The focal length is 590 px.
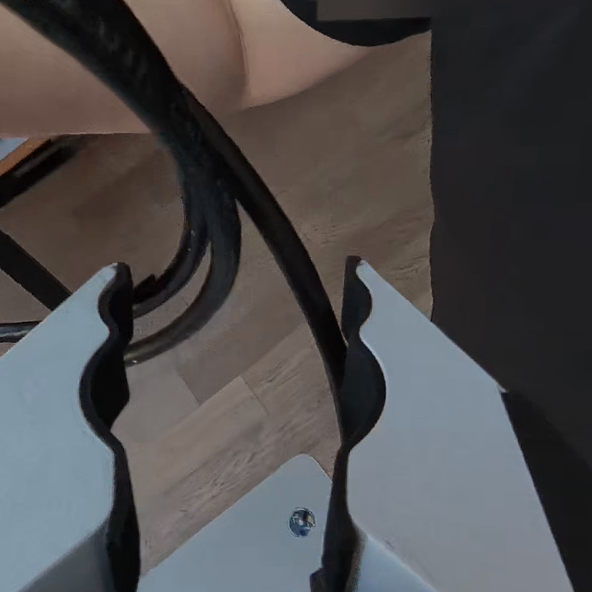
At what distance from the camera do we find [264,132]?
2.33 m

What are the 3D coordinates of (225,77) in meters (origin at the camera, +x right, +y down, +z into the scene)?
(-0.045, -0.133, 0.361)

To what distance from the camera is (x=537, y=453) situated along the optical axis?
8.4 centimetres

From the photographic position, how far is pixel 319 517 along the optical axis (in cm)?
72.5

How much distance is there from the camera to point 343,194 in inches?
80.30

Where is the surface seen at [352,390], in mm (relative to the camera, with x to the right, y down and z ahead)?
(10, 18, 110)

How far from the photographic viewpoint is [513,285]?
0.33 m

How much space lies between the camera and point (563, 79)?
265mm

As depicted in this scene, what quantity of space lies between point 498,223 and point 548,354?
76 mm

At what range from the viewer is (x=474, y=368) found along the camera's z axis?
0.10m

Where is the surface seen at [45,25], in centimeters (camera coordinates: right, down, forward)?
(-3.2, -3.4, 7.3)

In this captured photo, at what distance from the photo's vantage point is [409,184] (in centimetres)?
198.1

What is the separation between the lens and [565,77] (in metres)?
0.26
